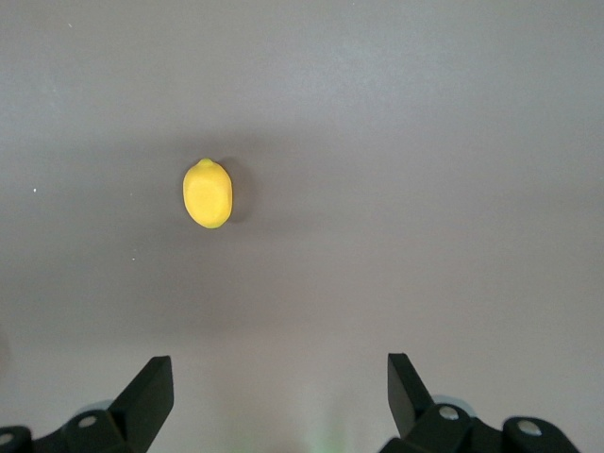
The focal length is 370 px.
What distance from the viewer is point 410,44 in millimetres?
456

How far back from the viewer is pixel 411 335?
0.59 meters

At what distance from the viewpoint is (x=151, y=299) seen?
559 mm

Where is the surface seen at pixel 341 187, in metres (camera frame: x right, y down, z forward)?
(0.051, -0.057, 0.512)

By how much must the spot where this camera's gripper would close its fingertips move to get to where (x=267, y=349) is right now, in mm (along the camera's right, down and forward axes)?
(-49, 138, 429)

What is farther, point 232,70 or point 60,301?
point 60,301

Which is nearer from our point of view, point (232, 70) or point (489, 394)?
point (232, 70)

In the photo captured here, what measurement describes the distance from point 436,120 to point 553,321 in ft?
1.27

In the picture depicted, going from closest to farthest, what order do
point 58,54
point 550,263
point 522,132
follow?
point 58,54 → point 522,132 → point 550,263

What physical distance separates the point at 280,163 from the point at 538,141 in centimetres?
35.5

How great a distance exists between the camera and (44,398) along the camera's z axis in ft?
2.01

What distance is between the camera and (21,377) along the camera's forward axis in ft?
1.96

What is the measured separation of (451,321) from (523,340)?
5.17 inches

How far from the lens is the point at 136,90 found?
0.47 m

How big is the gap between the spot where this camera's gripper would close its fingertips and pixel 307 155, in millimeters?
369

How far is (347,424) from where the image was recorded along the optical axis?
2.119ft

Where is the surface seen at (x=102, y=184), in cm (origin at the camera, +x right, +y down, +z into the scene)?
(-28.0, -6.0, 50.3)

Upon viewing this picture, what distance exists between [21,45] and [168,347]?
45.9 centimetres

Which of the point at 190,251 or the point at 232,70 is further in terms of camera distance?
the point at 190,251

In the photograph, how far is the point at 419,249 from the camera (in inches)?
21.40

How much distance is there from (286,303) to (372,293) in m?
0.13

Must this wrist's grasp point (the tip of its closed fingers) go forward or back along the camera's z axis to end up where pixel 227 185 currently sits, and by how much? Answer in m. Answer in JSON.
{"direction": "forward", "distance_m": 0.307}

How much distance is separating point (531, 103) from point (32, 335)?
0.81m

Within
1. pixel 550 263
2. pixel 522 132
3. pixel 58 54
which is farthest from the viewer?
pixel 550 263

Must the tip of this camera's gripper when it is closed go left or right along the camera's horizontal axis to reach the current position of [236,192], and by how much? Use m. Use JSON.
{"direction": "left", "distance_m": 0.084}

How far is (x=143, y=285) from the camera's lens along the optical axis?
552 mm

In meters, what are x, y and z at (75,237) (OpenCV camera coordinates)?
(-0.331, 0.014, 0.525)
